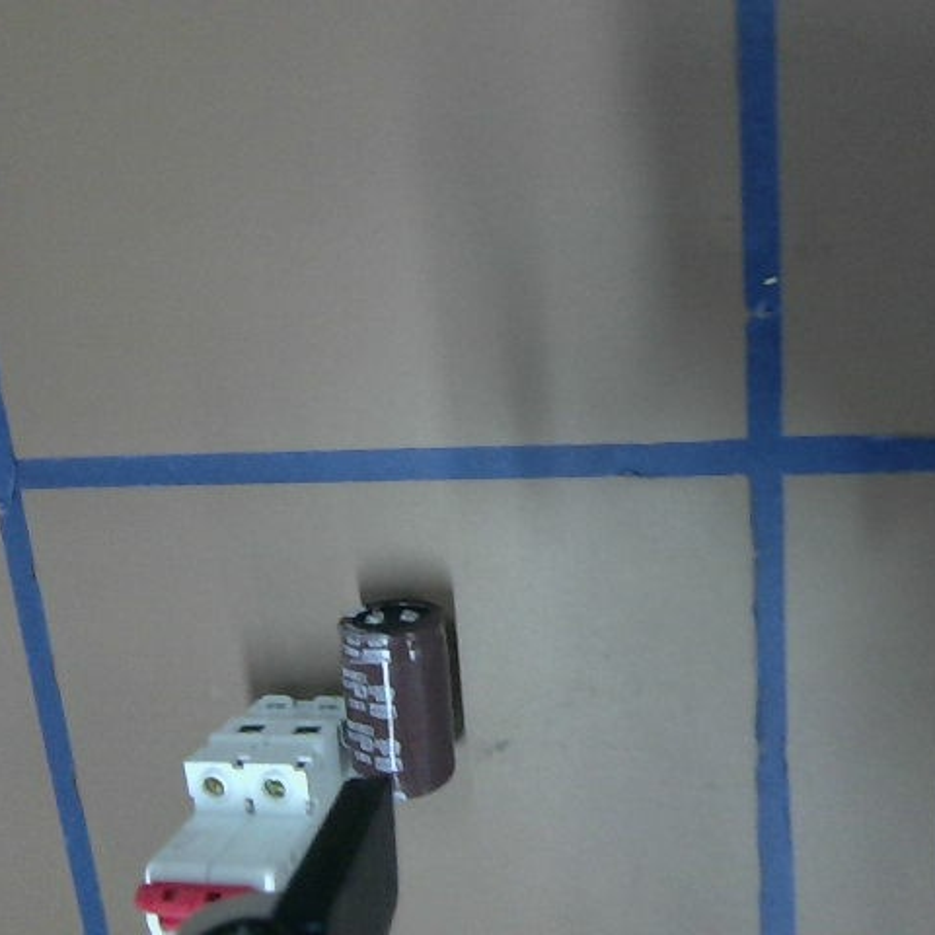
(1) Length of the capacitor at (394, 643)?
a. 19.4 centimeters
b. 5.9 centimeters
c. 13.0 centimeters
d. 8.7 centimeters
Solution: b
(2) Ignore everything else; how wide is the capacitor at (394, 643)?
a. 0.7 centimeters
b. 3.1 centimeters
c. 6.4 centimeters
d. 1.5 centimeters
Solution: b
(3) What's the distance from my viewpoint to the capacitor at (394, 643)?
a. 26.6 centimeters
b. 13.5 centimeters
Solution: a
